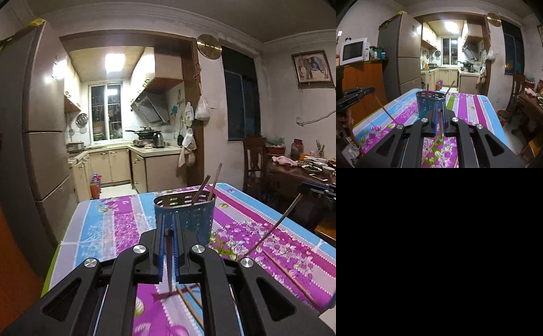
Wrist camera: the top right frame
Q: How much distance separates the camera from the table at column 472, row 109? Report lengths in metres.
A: Close to 0.470 metres.
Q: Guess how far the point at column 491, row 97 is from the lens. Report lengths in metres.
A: The camera is 1.380 metres from the point at column 491, row 97.
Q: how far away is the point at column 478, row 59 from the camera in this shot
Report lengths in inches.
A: 77.1 inches from the camera.
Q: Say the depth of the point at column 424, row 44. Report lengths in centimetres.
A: I'd estimate 239.9 centimetres.
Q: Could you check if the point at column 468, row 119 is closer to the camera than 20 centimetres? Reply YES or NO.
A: NO
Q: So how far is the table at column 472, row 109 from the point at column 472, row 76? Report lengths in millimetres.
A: It's about 1308 millimetres.
